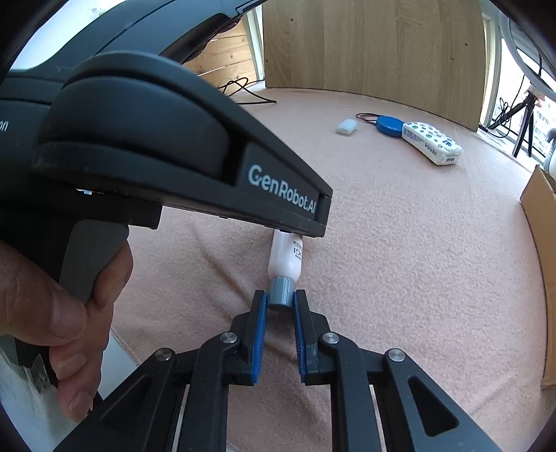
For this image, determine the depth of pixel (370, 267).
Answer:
13.4 cm
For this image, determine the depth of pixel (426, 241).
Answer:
13.8 cm
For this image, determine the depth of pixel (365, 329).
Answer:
11.1 cm
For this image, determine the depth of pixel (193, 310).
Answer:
13.2 cm
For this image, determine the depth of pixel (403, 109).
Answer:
31.6 cm
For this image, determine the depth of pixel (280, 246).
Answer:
12.6 cm
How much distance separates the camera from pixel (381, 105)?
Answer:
32.6 cm
